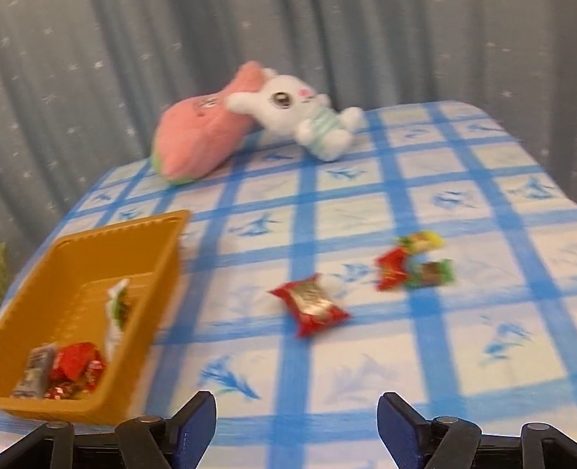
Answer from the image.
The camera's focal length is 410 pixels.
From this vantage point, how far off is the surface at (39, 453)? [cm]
6.9 centimetres
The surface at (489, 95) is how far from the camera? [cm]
81.8 centimetres
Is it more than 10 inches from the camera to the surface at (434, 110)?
yes
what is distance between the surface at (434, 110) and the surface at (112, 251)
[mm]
617 millimetres
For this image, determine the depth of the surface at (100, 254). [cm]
50.1 centimetres
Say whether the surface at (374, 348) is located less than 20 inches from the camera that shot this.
yes
